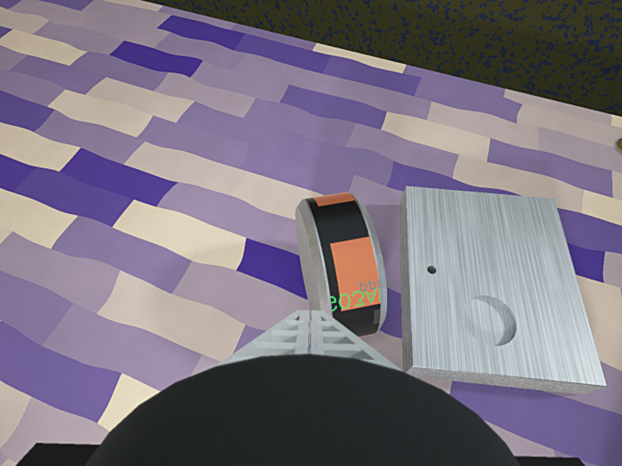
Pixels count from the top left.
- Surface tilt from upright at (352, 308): 33 deg
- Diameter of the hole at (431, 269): 0.006 meters
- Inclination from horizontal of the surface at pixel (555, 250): 0 deg
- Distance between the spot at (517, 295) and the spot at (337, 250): 0.130 meters
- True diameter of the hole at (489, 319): 0.032 meters
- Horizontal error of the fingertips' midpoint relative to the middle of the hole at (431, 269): 0.107 meters
